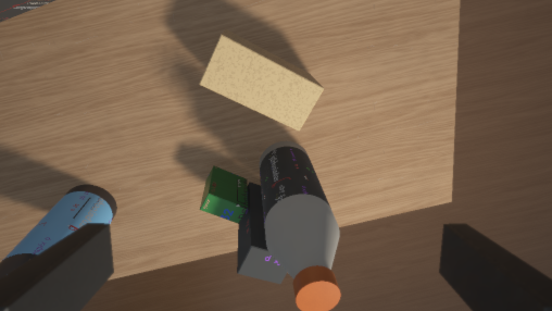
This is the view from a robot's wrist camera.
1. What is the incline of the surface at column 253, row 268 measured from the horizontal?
0 deg
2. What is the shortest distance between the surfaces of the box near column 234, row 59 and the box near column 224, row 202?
0.101 m
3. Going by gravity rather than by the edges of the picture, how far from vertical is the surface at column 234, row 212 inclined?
90 deg
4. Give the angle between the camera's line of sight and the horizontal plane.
63 deg
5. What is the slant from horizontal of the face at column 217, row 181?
90 deg
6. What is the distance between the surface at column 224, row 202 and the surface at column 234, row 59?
0.147 m
